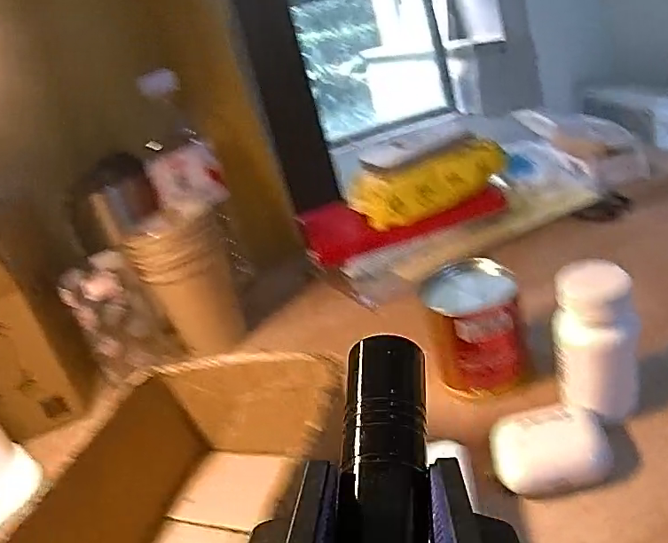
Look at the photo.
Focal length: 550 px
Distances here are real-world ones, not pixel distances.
Euclidean point (640,368)–point (159,464):
282mm
range point (602,321) to point (394,517):
169mm
point (394,517) camera depth:
103mm
extra depth of point (640,368) over point (602,321):
47mm
point (159,464) observed depth:
287mm
point (11,197) distance from viewpoint:
425mm
sensor-to-point (330,33) distance:
2465mm
